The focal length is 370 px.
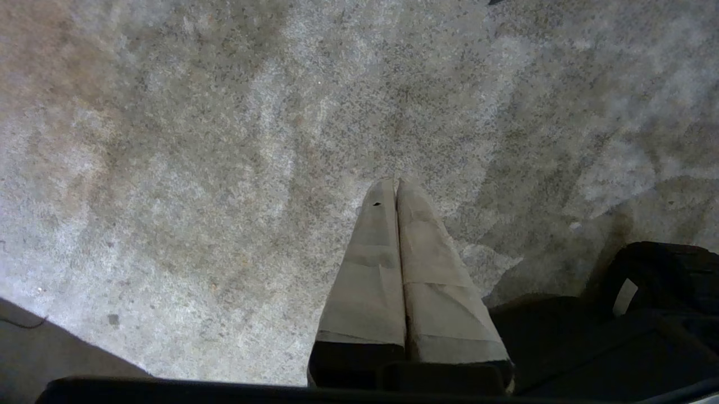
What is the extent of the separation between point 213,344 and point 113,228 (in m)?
0.223

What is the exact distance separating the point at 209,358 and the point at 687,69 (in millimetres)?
715

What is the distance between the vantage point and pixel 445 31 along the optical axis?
0.373 meters

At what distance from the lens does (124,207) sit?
474mm

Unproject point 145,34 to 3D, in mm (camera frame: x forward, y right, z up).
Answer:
(390, -232, 187)

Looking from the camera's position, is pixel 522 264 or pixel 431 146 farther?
pixel 522 264

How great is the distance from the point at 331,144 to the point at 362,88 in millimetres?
72

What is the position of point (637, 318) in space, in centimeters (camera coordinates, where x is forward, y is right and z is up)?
(30.4, 23.5, -9.5)

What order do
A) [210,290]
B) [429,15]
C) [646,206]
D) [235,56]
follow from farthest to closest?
[210,290], [646,206], [235,56], [429,15]

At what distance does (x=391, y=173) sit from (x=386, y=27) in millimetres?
158

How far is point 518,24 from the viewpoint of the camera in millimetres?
367

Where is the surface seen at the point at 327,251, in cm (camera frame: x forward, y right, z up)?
(48.1, -4.3, -5.9)

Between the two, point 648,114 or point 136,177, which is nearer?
point 648,114

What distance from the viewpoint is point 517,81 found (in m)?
0.387

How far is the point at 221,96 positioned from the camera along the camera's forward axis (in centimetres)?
41.1

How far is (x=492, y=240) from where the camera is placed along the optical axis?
463mm

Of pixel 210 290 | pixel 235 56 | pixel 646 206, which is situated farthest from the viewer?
pixel 210 290

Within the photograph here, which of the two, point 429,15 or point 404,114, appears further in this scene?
point 404,114

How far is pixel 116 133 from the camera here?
1.429 feet

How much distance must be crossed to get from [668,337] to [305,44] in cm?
41.7

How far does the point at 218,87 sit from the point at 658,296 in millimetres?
528

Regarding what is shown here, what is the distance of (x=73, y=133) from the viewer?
1.444 feet

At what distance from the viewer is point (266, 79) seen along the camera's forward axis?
0.401m
